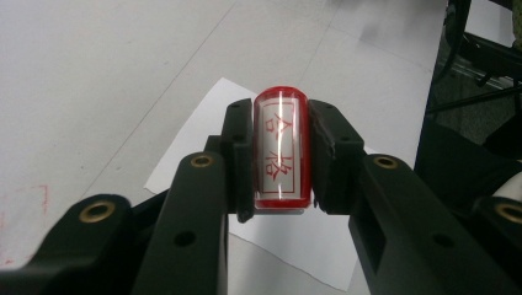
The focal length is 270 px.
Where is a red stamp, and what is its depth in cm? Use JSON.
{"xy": [281, 150], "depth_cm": 10.1}
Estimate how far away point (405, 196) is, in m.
0.065
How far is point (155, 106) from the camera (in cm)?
20.3
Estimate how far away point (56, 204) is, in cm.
16.7
